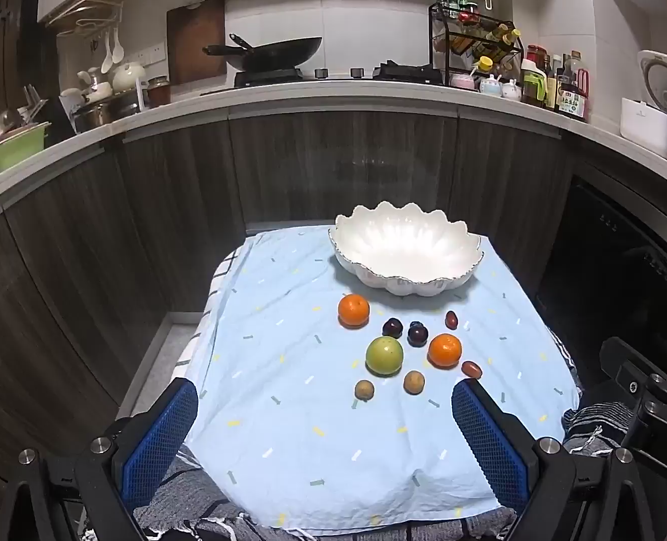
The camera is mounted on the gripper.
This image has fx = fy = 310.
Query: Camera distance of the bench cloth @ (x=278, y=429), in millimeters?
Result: Around 309 mm.
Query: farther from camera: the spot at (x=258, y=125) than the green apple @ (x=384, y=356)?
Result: Yes
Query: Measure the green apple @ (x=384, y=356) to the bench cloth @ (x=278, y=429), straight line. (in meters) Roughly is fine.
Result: Estimated: 0.15 m.
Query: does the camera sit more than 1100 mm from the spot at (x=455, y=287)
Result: No
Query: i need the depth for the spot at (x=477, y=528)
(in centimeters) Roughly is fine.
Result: I'd say 21 cm.
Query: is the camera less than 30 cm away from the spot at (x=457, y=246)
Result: No
